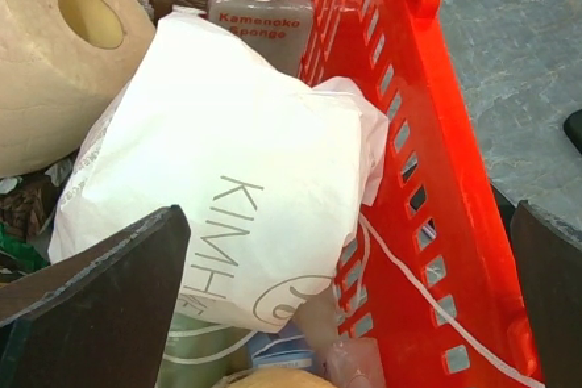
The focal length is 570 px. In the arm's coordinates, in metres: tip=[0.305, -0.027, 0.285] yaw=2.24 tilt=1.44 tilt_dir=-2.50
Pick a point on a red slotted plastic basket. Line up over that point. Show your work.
Red slotted plastic basket: at (408, 28)
Spot straight below the gripper: (304, 356)
Gap right in the image ≈ 0.031 m
Gap up in the image ≈ 0.109 m
Image right, in the arm's axes = (cos(yaw), sin(yaw)) = (cos(2.24), sin(2.24)) = (-0.620, 0.784)
Image up, in the arm's axes = (-sin(yaw), cos(yaw)) = (-0.784, -0.620)
Move = gap right × image right + gap up × image up = 0.031 × (-0.620, 0.784) + 0.109 × (-0.784, -0.620) = (-0.105, -0.043) m
Target = tip + move = (0.305, -0.027) + (-0.105, -0.043) = (0.200, -0.070) m
Length of the move = √((-0.105)² + (-0.043)²) = 0.113 m
Lined up to begin with (within 0.02 m)? 0.113 ≥ 0.02, so no
